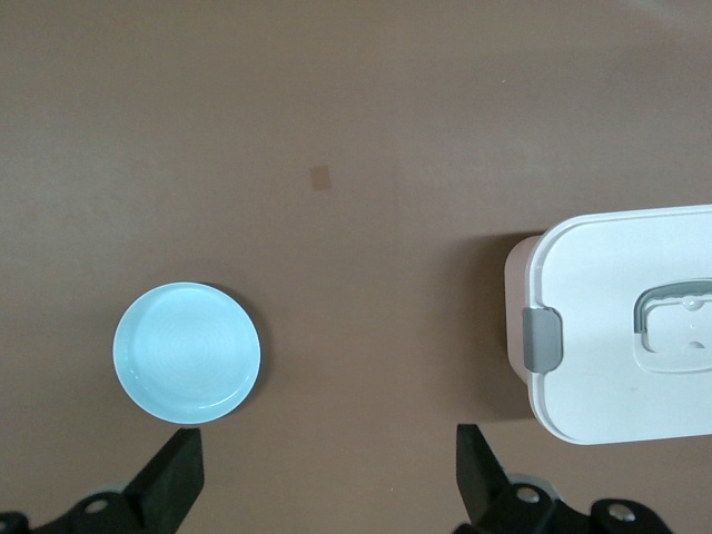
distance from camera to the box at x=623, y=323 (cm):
42.2
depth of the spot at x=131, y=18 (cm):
52.5
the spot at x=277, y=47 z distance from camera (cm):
53.5
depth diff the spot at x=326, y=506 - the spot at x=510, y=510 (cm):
49.5
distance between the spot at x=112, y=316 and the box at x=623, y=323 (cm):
59.8
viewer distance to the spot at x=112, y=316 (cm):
55.8
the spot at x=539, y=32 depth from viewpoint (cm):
54.5
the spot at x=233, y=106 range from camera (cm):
53.9
